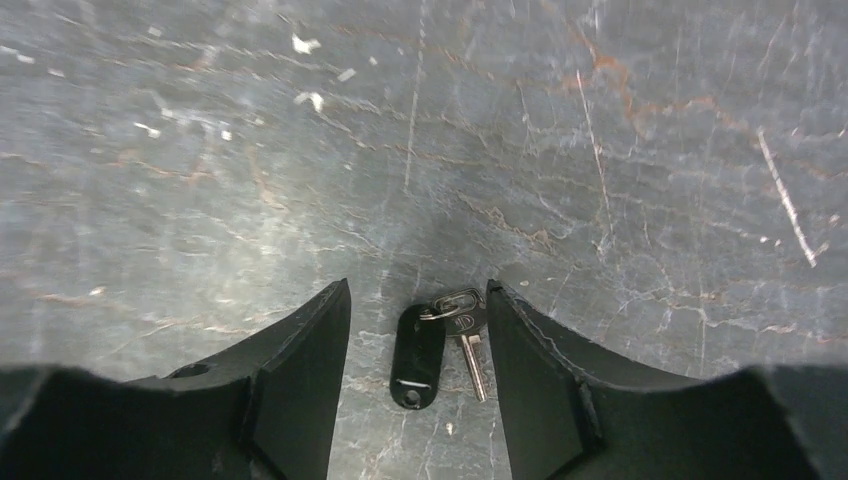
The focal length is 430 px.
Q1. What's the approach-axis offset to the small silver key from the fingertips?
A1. approximately 1.9 cm

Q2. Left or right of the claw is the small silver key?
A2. right

